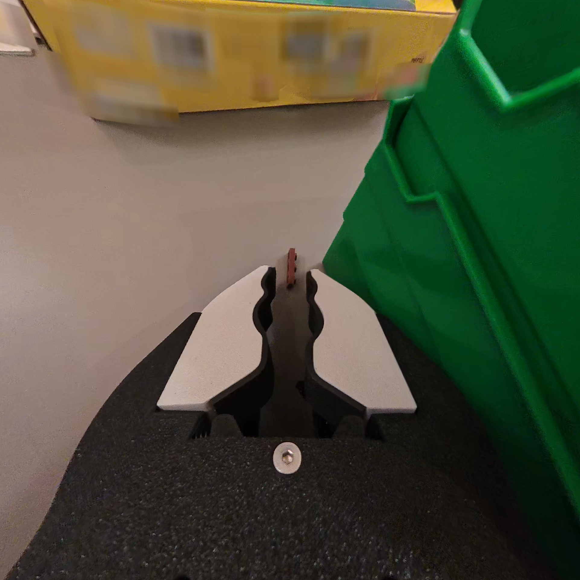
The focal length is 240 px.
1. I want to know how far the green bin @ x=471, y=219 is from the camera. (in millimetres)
Roughly 58 mm.
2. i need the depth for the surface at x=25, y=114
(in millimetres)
Roughly 150 mm from the viewpoint.
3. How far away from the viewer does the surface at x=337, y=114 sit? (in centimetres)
Looks like 20.7 cm.
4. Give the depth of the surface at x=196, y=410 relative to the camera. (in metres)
It's 0.062 m away.
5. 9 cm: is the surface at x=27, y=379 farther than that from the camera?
yep
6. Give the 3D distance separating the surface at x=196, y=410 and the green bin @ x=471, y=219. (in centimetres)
I get 8.2 cm.
